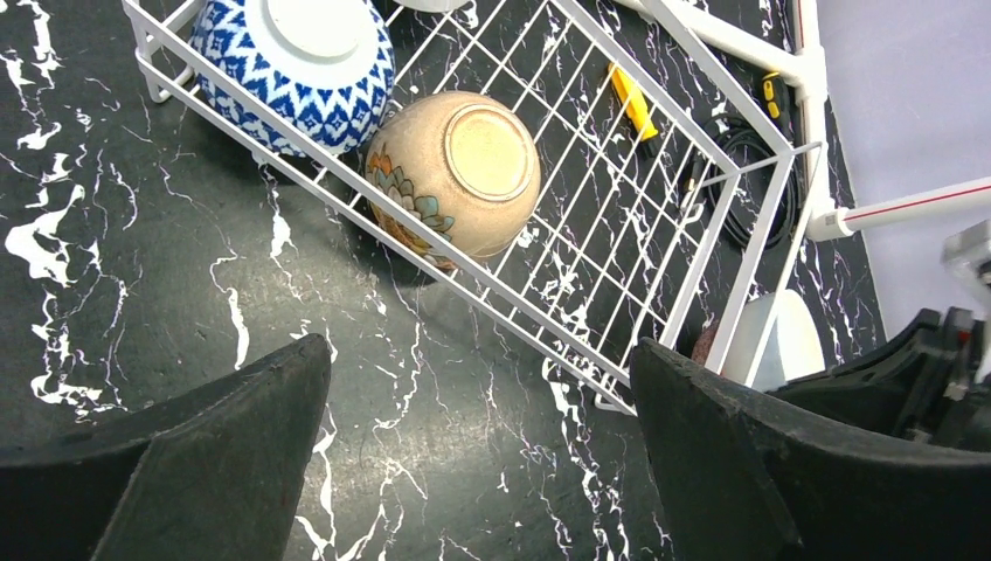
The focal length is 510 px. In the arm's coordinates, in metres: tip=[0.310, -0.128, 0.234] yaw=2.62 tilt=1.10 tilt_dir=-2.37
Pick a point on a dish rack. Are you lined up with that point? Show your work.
Dish rack: pixel (562, 279)
Spot straight below the gripper: (328, 356)
Gap right in the image ≈ 0.192 m
Gap up in the image ≈ 0.067 m
Image right, in the arm's axes = (cos(yaw), sin(yaw)) = (cos(2.62), sin(2.62)) = (-0.867, 0.498)
Image up, in the arm's axes = (-sin(yaw), cos(yaw)) = (-0.498, -0.867)
Move = gap right * image right + gap up * image up = 0.192 * (-0.867, 0.498) + 0.067 * (-0.498, -0.867) = (-0.200, 0.038) m
Goal = tip + move = (0.310, -0.128) + (-0.200, 0.038) = (0.110, -0.090) m
Length of the move = sqrt((-0.200)^2 + 0.038^2) = 0.204 m
Lined up (within 0.02 m)? 0.204 >= 0.02, so no
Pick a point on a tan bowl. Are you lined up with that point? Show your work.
Tan bowl: pixel (452, 163)
Spot straight below the gripper: (328, 356)
Gap right in the image ≈ 0.041 m
Gap up in the image ≈ 0.104 m
Image right, in the arm's axes = (cos(yaw), sin(yaw)) = (cos(2.62), sin(2.62)) = (-0.867, 0.498)
Image up, in the arm's axes = (-sin(yaw), cos(yaw)) = (-0.498, -0.867)
Move = gap right * image right + gap up * image up = 0.041 * (-0.867, 0.498) + 0.104 * (-0.498, -0.867) = (-0.087, -0.070) m
Goal = tip + move = (0.310, -0.128) + (-0.087, -0.070) = (0.223, -0.198) m
Length of the move = sqrt((-0.087)^2 + (-0.070)^2) = 0.112 m
Lined up (within 0.02 m)? 0.112 >= 0.02, so no
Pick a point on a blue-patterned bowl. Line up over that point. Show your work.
Blue-patterned bowl: pixel (304, 49)
Spot straight below the gripper: (328, 356)
Gap right in the image ≈ -0.040 m
Gap up in the image ≈ 0.152 m
Image right, in the arm's axes = (cos(yaw), sin(yaw)) = (cos(2.62), sin(2.62)) = (-0.867, 0.498)
Image up, in the arm's axes = (-sin(yaw), cos(yaw)) = (-0.498, -0.867)
Move = gap right * image right + gap up * image up = -0.040 * (-0.867, 0.498) + 0.152 * (-0.498, -0.867) = (-0.041, -0.152) m
Goal = tip + move = (0.310, -0.128) + (-0.041, -0.152) = (0.269, -0.280) m
Length of the move = sqrt((-0.041)^2 + (-0.152)^2) = 0.157 m
Lined up already (within 0.02 m)? 0.157 >= 0.02, so no
